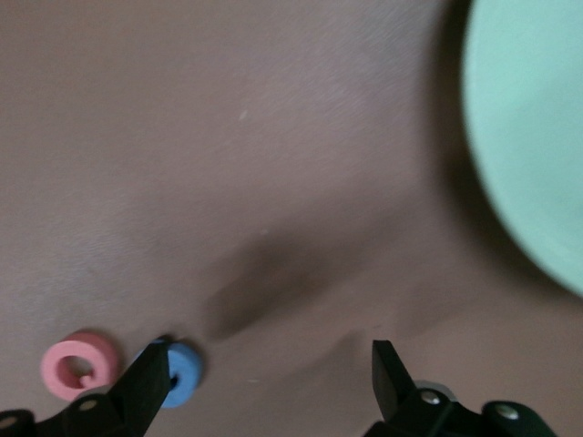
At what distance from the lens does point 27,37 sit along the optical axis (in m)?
0.150

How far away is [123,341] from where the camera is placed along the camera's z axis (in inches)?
6.76

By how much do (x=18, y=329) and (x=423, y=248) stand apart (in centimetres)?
19.9

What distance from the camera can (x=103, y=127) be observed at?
0.508 feet

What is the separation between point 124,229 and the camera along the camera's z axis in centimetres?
16.2

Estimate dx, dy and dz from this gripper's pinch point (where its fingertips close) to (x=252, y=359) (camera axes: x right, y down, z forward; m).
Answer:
(-0.009, 0.009, 0.008)

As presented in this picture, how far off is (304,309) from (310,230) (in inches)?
1.51

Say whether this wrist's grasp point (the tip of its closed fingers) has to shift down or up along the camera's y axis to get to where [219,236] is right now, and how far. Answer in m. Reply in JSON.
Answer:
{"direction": "up", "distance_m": 0.052}

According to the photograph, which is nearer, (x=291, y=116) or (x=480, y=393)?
(x=291, y=116)

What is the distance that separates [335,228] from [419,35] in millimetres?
89

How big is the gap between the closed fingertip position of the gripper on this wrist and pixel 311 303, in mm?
28

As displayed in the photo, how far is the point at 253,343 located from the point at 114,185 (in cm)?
9.9

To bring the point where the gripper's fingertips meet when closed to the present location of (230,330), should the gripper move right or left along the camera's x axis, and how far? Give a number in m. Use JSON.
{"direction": "left", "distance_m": 0.020}

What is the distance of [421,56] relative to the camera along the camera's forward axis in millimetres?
148

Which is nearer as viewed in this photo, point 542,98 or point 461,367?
point 542,98

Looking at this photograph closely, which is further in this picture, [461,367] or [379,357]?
[461,367]

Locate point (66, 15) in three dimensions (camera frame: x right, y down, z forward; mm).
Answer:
(-96, -87, 148)

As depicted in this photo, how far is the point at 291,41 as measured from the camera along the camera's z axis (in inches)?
5.85

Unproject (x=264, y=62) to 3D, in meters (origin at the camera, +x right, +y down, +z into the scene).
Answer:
(-0.012, -0.067, 0.150)

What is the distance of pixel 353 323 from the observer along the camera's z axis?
0.168 meters

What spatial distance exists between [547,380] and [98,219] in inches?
9.01

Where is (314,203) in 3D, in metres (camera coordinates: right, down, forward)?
(0.010, -0.007, 0.159)

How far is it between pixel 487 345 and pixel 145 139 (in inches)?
7.35

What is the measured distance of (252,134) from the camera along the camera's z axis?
6.09 inches

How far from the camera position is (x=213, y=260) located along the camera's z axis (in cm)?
16.4
